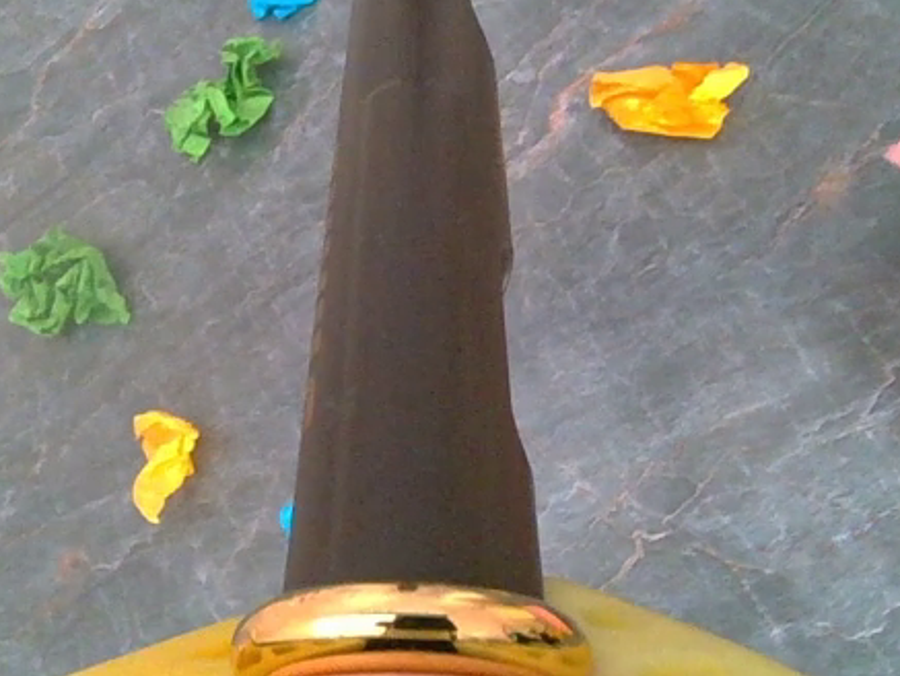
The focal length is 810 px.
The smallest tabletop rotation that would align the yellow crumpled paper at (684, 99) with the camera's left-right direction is 8°.
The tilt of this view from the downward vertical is 23°.
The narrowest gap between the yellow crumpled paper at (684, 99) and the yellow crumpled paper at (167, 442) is 225 millimetres.
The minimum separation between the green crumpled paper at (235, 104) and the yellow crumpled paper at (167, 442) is 133 millimetres.
